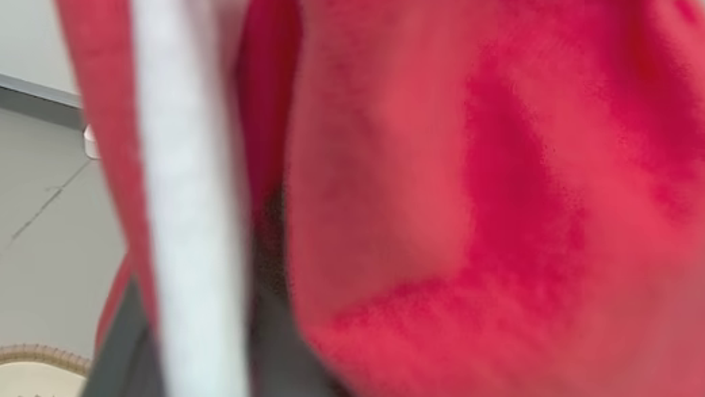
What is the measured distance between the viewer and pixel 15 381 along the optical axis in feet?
1.527

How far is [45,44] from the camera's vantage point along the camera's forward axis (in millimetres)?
750

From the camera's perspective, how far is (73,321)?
0.653 metres

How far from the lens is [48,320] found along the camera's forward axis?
65.0cm

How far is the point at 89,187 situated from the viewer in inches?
31.03

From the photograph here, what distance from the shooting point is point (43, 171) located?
0.795 meters
